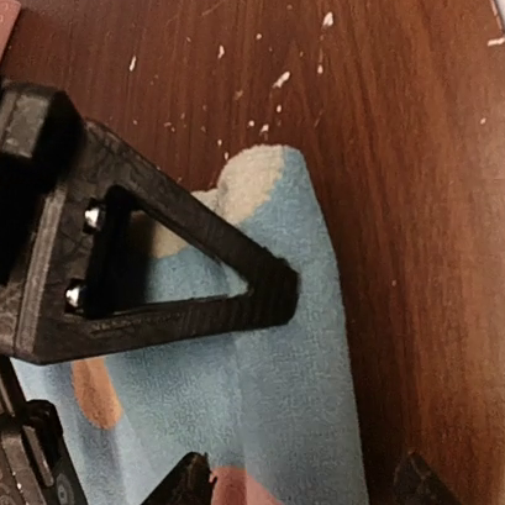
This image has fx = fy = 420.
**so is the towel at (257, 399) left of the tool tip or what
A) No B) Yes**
B

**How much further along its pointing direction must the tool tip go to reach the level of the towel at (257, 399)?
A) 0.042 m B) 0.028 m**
B

